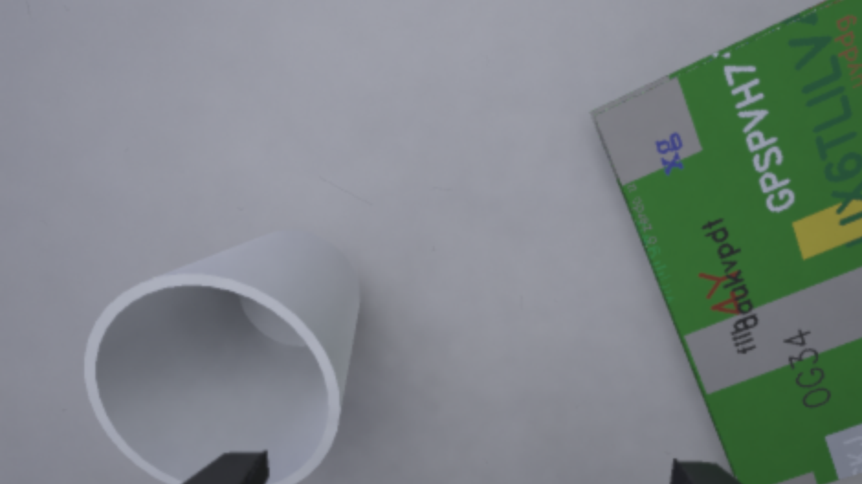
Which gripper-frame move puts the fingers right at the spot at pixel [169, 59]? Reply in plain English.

I can touch the spot at pixel [169, 59] with my fingertips by moving 103 millimetres left, 76 millimetres up and 126 millimetres forward.

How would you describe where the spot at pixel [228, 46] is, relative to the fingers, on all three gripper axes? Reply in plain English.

Relative to the jaws and in their own frame, the spot at pixel [228, 46] is 82 millimetres left, 80 millimetres up and 125 millimetres forward.

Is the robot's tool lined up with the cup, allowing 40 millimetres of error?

Nope

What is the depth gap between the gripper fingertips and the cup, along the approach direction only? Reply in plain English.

Measured along the approach axis, the fingertips are short of the cup by 103 millimetres.

